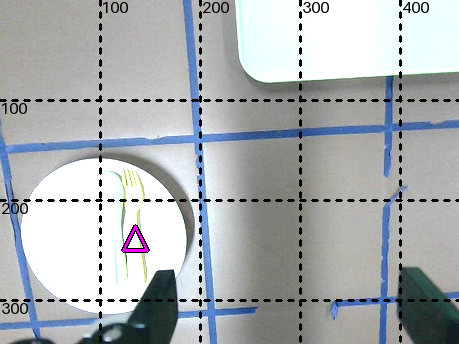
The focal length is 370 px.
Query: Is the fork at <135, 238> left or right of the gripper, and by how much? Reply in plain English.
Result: Best guess: 17.6 cm left.
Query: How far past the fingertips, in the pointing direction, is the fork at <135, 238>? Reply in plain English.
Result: Around 29.7 cm to go.
